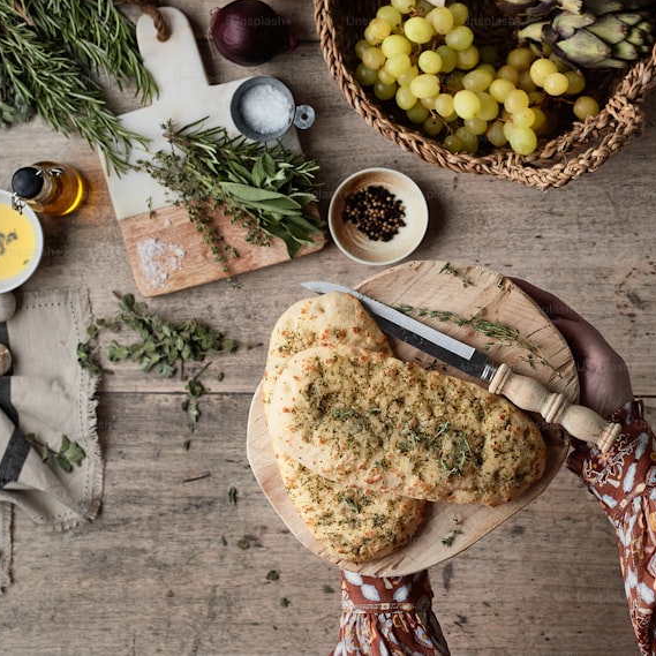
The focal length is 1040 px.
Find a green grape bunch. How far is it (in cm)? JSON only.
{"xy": [462, 78], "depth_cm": 99.2}
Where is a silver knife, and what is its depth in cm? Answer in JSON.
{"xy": [484, 370], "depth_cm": 85.9}
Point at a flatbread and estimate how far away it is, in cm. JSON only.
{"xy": [402, 427], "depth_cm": 84.5}
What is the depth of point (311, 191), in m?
1.068
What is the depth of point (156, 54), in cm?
107.0
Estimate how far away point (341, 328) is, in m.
0.865
